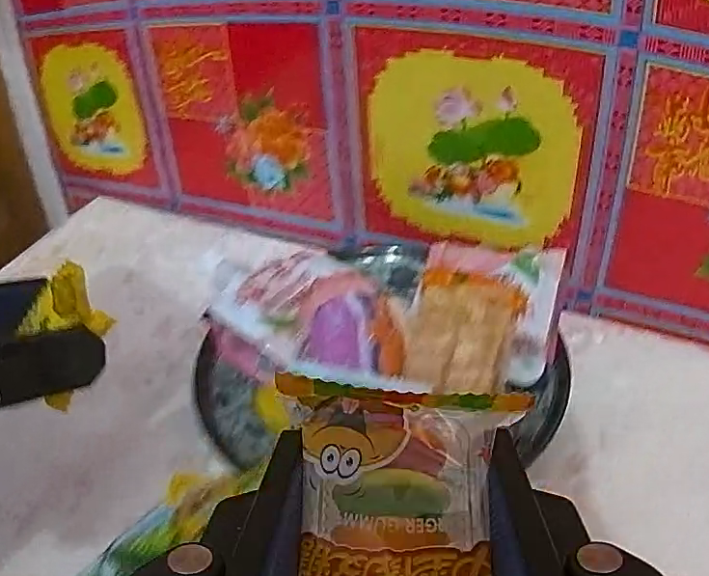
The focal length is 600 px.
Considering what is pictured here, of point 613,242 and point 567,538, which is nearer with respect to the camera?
point 567,538

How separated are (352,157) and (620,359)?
185mm

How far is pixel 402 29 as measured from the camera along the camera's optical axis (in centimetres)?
27.3

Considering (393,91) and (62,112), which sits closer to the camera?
(393,91)

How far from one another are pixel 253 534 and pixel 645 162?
9.85 inches

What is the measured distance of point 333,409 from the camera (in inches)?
4.39

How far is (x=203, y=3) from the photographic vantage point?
311 millimetres

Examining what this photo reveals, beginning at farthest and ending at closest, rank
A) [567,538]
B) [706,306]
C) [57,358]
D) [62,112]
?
[62,112] > [706,306] > [57,358] > [567,538]

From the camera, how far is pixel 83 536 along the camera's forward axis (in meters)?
0.222

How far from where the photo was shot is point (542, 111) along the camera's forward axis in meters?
0.266

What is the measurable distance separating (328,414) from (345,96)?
238 mm

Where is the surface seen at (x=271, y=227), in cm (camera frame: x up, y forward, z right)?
(4.1, 39.6, -5.6)

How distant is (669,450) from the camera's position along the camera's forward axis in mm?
234

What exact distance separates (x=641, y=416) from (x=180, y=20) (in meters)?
0.339

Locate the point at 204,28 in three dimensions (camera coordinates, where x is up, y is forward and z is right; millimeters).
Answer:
(154, 322, -91)

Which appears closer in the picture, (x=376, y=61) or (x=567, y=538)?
(x=567, y=538)

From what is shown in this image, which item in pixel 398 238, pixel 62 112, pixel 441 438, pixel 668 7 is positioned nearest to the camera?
pixel 441 438

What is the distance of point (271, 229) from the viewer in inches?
15.66

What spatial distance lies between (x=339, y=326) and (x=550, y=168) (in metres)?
0.132

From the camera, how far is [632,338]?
0.292 meters

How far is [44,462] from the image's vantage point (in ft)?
0.827

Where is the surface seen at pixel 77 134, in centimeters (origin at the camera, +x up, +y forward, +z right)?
(12.4, 43.4, -22.7)

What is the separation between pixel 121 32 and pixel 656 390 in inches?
15.34
